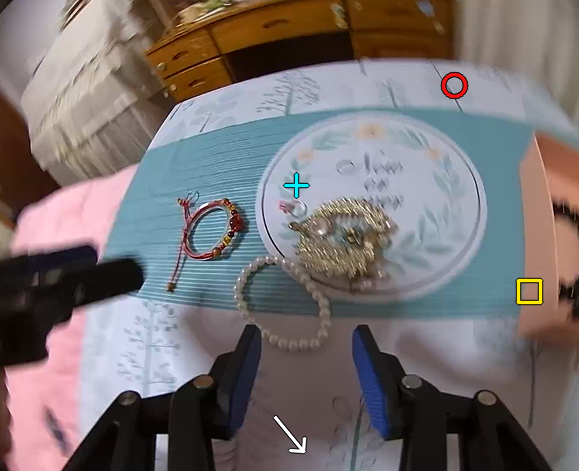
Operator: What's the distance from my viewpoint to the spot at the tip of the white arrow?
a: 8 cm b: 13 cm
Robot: b
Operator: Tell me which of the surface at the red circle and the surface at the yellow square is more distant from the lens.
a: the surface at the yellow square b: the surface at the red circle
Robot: b
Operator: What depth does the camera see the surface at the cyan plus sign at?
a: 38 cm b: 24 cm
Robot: b
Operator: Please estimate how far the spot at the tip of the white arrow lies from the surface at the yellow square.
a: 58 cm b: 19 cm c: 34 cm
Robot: b
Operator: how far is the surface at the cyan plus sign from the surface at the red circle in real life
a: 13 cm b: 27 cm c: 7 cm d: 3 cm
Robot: b
